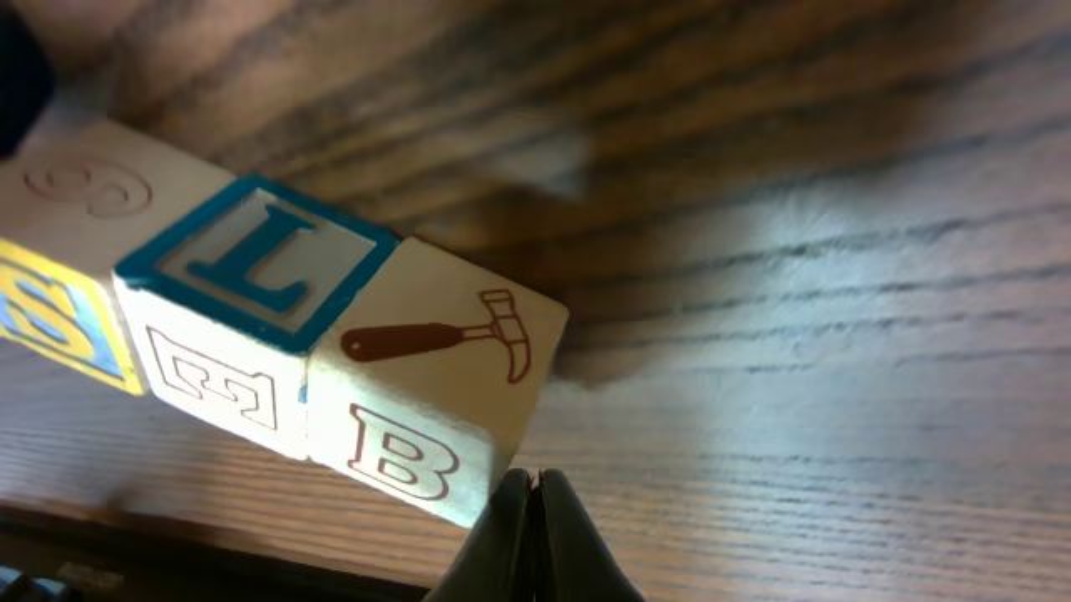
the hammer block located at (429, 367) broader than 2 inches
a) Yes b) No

b) No

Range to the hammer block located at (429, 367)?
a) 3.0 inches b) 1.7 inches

a) 3.0 inches

